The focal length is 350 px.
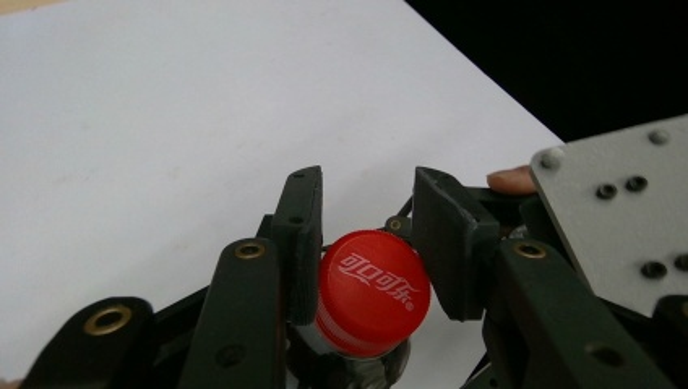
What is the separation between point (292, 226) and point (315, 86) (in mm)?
304

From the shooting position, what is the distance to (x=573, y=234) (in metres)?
0.105

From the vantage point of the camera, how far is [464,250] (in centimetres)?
8.2

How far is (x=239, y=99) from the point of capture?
1.077ft

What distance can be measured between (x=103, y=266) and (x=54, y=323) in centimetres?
4.1

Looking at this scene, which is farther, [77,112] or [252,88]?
[252,88]

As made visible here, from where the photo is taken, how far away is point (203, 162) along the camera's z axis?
0.955 feet

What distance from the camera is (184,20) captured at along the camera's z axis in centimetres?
35.0

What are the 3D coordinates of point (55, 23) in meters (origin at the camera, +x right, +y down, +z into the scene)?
(-0.253, -0.151, 0.307)

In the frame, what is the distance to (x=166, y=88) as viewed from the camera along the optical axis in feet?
1.022

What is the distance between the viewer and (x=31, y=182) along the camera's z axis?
249 millimetres

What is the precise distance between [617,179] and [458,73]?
1.199 feet

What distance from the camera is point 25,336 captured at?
21.3 cm

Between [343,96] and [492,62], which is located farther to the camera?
[492,62]

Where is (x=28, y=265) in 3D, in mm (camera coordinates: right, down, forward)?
(-206, 46, 228)

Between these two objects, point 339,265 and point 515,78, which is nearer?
point 339,265

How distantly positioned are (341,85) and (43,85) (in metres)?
0.257
